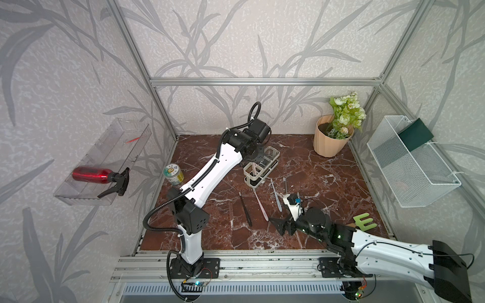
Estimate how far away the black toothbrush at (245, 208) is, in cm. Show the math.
Physical span ≈ 18.0 cm
Endpoints: (239, 191), (251, 226)
Span in pixels = √((251 − 239)² + (226 − 191)²) = 37 px
Focal length ≈ 190 px
Distance from the camera = focal length × physical span ÷ span in pixels = 190 × 18.0 ÷ 37 = 92.4 cm
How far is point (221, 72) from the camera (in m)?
0.947
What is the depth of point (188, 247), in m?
0.571
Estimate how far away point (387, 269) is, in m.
0.551
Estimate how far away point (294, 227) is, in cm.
67.5
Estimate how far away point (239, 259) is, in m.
0.781
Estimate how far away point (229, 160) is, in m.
0.507
